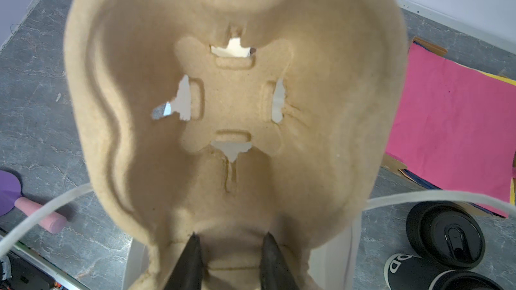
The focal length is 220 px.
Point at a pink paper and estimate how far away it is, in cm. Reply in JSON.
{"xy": [461, 114], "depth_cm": 35.2}
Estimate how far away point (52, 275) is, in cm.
36.3
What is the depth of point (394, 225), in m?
0.366
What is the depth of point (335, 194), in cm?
8.2
